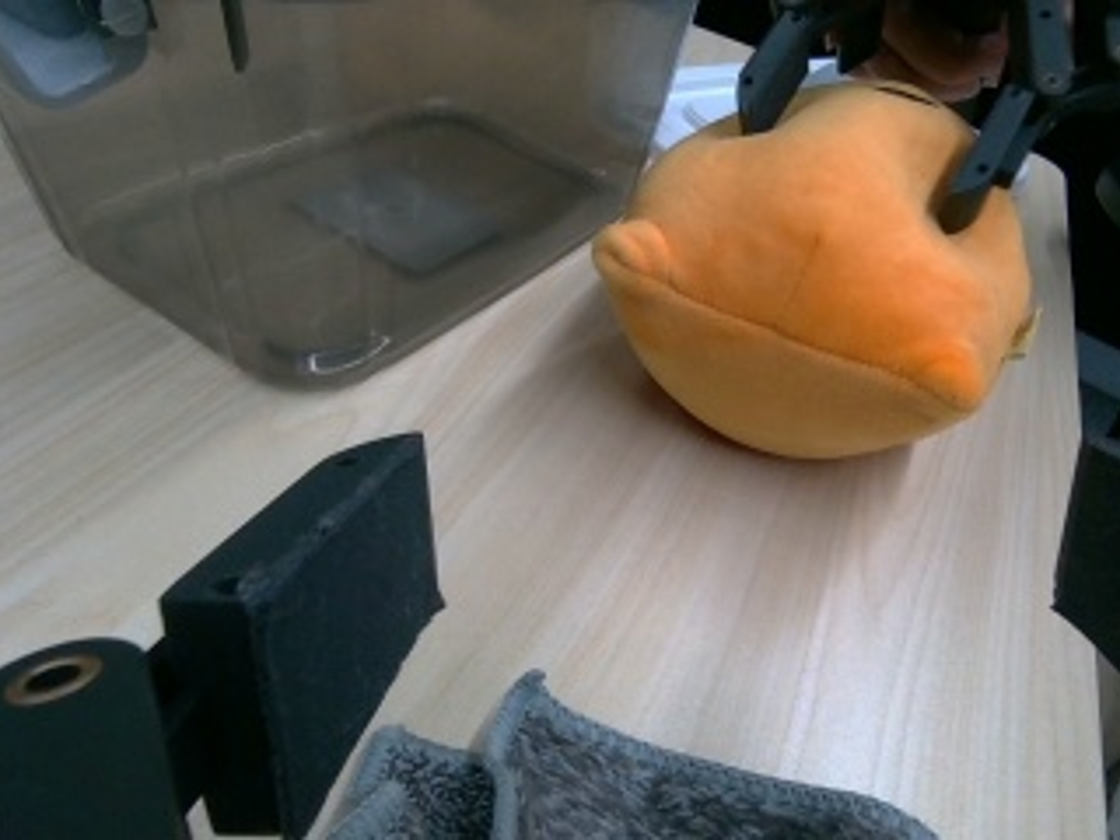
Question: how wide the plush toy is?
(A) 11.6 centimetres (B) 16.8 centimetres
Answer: A

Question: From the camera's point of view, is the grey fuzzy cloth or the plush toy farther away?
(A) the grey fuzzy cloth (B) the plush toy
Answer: B

